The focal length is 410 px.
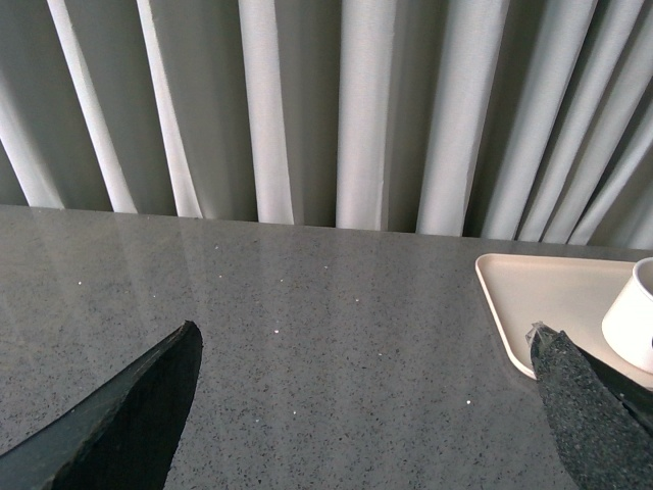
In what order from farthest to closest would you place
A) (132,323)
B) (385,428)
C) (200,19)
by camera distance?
1. (200,19)
2. (132,323)
3. (385,428)

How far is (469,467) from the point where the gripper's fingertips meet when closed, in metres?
0.289

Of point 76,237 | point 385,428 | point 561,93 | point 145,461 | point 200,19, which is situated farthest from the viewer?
point 76,237

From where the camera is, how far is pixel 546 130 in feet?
1.733

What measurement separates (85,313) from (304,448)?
12.41 inches

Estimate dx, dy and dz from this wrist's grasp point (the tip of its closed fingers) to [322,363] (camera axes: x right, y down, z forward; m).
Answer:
(-0.012, 0.093, 0.312)

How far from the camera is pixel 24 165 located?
0.670m

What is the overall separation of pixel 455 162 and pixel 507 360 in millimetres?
288

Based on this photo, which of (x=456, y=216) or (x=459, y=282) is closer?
(x=459, y=282)

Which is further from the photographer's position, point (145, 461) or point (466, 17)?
point (466, 17)

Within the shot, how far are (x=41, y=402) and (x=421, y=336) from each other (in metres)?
0.379

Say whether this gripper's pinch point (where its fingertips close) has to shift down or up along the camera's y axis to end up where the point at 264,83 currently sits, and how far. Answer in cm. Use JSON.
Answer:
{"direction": "up", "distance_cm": 24.6}

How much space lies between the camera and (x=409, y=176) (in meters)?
0.637

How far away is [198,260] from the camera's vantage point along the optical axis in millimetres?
576

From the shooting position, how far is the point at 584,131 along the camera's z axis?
52.0cm

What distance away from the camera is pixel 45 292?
1.678 feet

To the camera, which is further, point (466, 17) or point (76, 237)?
point (76, 237)

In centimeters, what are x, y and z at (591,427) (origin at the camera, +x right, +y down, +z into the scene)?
(5.1, 3.4, 7.8)

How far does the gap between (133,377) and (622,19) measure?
58.4cm

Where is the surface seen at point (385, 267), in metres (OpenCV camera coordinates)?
(0.082, 0.023, 0.569)

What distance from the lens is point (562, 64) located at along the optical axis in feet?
1.569

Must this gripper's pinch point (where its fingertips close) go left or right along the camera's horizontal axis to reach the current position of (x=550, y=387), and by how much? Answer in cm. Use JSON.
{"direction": "right", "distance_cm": 4.1}

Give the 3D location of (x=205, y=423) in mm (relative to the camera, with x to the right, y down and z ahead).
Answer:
(-105, 149, 352)

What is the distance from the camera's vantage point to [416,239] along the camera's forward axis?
63.9cm

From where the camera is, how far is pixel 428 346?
43.8cm

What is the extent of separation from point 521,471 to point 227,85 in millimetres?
586

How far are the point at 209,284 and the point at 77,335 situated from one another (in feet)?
0.515
